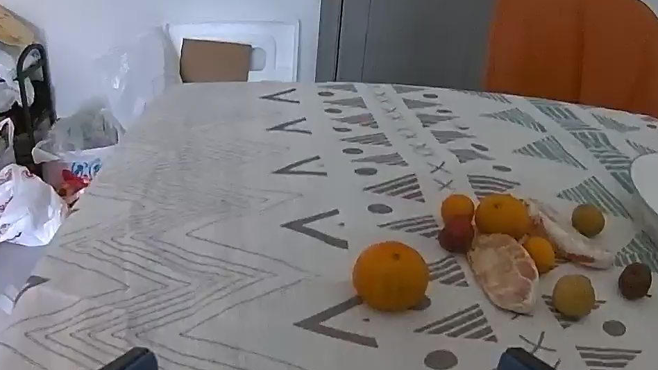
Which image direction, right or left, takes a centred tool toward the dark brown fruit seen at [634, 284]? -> right
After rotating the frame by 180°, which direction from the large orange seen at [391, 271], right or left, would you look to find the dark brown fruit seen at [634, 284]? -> left
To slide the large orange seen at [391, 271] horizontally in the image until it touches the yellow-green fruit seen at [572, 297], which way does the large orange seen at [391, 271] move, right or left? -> right
